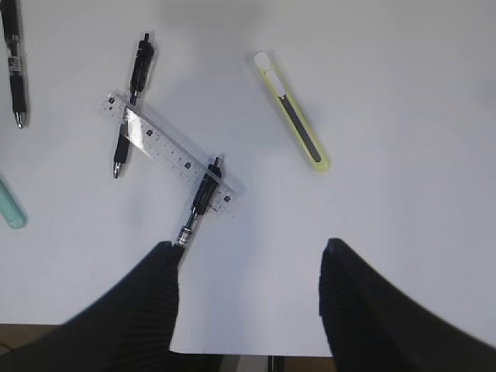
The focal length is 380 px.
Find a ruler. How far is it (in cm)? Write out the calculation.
Location: (145, 135)
Edge pixels: (105, 99), (229, 205)
Size in the image = sqrt((229 - 105)**2 + (205 - 99)**2) = 163 px
Real size ~ 16.1 cm
Distance from the camera = focal length * real size / size in the image = 380 * 16.1 / 163 = 37.5 cm
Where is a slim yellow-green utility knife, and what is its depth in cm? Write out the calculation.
Location: (302, 131)
Edge pixels: (258, 52), (324, 170)
Size in the image = sqrt((324 - 258)**2 + (170 - 52)**2) = 135 px
Real size ~ 12.8 cm
Distance from the camera = focal length * real size / size in the image = 380 * 12.8 / 135 = 36.0 cm
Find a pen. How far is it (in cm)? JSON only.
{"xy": [145, 49], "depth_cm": 37.5}
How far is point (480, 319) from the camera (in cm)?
34.4
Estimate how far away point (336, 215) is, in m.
0.360
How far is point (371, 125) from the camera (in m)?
0.360
